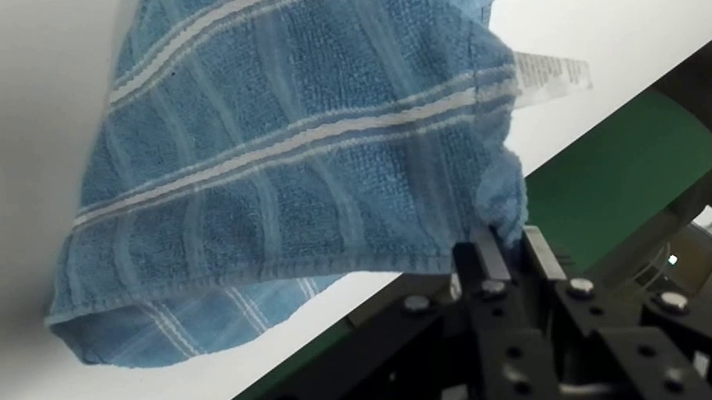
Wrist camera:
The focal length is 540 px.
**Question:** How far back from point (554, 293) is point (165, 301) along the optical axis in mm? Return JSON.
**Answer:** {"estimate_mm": 315}

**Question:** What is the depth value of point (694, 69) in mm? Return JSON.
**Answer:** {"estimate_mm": 1161}

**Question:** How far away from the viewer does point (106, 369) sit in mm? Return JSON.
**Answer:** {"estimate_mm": 460}

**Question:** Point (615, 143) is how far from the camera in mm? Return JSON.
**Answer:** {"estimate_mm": 1107}

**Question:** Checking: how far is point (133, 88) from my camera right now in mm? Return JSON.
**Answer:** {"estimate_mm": 294}

